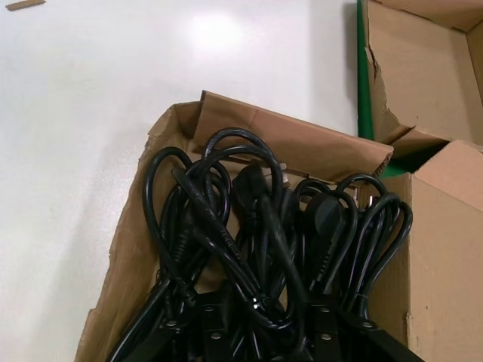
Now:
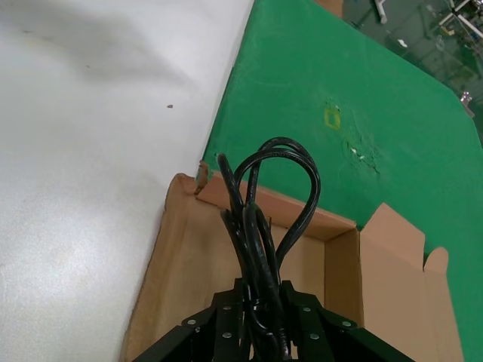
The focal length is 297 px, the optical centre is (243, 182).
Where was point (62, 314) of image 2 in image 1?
[306, 63]
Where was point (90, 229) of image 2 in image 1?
[303, 18]
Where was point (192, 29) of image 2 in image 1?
out of view
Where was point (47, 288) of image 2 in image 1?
[292, 49]
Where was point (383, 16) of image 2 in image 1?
out of view
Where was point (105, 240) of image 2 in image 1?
[314, 25]
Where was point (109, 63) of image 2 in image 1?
out of view
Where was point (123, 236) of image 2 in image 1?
[324, 23]
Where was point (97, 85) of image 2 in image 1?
out of view
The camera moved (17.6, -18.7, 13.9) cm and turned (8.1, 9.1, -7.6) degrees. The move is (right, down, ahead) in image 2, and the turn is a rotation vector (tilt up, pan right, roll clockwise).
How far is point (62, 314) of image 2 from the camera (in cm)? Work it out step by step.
In image 1: (306, 63)
Lens distortion: small
Without the rotation = (306, 63) rotated by (-8.1, -9.1, 7.6) degrees = (268, 117)
Parallax in x = 268 − 62 = 206 px
Pixels from centre = 268 − 243 = 25 px
Depth = (focal length × move right − pixels from centre × move ahead) ÷ parallax = (297 × 17.6 − 25 × 13.9) ÷ 206 = (5227.2 − 347.5) ÷ 206 = 4879.7 ÷ 206 = 23.7 cm
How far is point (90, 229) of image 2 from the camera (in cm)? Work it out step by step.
In image 1: (303, 18)
Lens distortion: small
Without the rotation = (303, 18) rotated by (-8.1, -9.1, 7.6) degrees = (270, 77)
Parallax in x = 270 − 90 = 180 px
Pixels from centre = 270 − 243 = 27 px
Depth = (focal length × move right − pixels from centre × move ahead) ÷ parallax = (297 × 17.6 − 27 × 13.9) ÷ 180 = (5227.2 − 375.3) ÷ 180 = 4851.9 ÷ 180 = 27.0 cm
